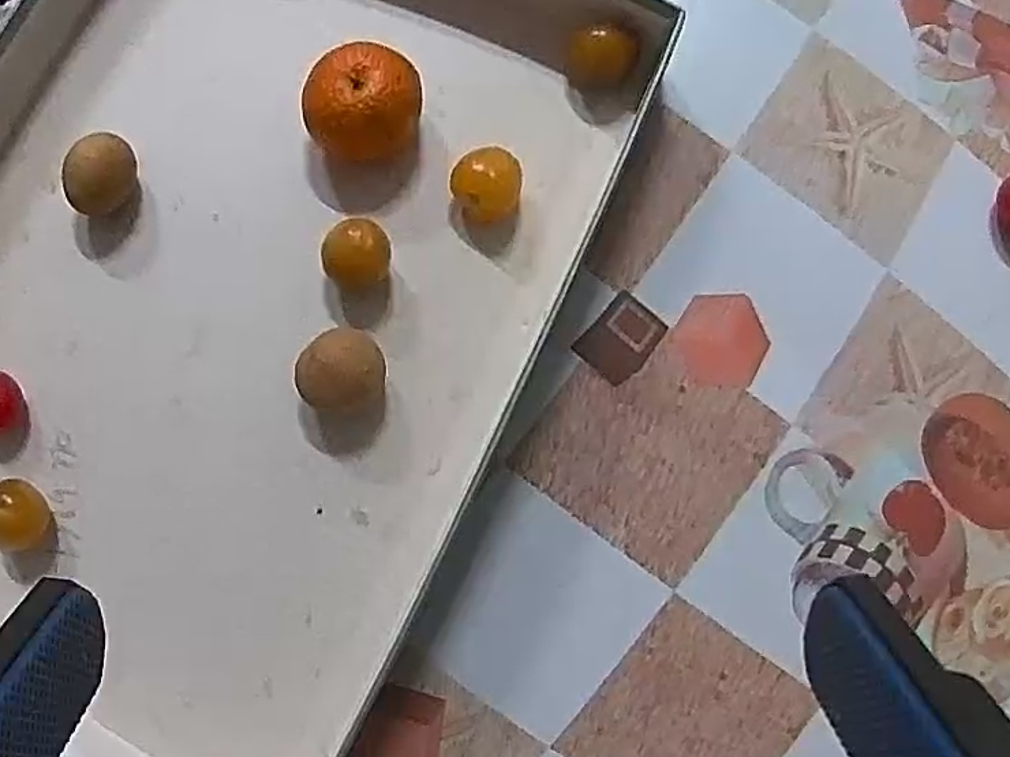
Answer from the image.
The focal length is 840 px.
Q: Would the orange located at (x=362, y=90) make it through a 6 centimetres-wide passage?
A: yes
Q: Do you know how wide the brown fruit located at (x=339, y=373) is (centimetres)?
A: I'd estimate 2.5 centimetres.
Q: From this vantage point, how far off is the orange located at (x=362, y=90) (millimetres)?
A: The depth is 236 millimetres.
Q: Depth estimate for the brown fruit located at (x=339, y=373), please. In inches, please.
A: It's 9.1 inches away.
